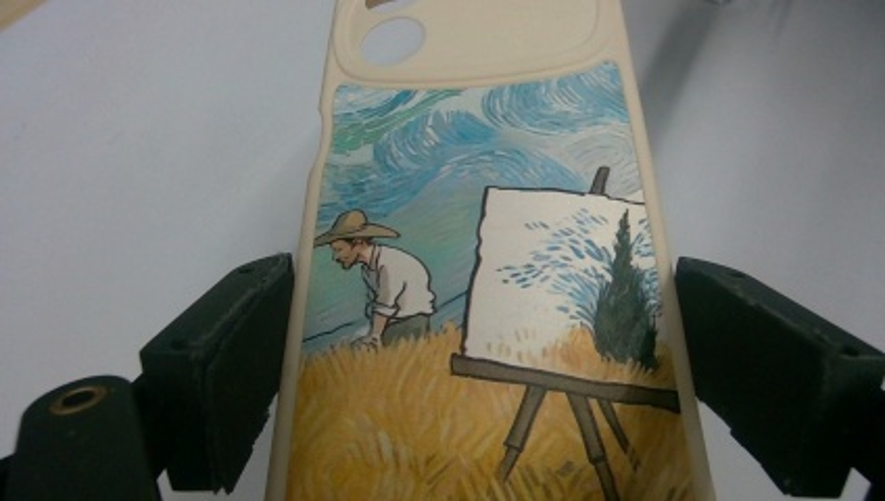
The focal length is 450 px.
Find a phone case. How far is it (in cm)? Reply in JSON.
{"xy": [487, 378], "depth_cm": 7.8}
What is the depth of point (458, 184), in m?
0.093
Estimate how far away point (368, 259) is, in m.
0.088
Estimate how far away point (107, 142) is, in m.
0.232
